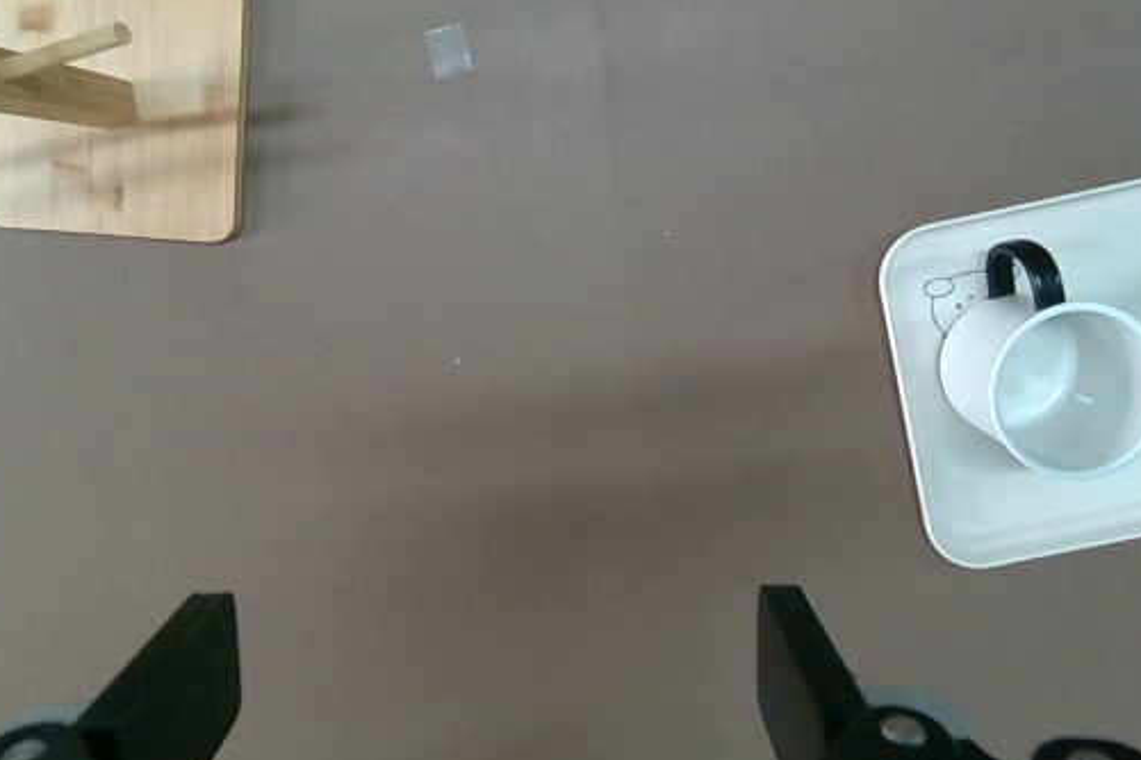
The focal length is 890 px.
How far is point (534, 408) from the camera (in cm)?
55.6
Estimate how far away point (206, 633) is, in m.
0.14
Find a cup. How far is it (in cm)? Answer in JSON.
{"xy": [1053, 381], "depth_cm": 54.1}
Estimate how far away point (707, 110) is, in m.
0.54
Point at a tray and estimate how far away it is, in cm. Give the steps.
Location: (925, 474)
Edge pixels: (1072, 194), (1140, 537)
Apparent size = √((1140 − 1072)² + (537 − 194)²) = 350 px
Physical size ≈ 22.0 cm
Depth = focal length × physical size ÷ apparent size = 890 × 22.0 ÷ 350 = 55.9 cm
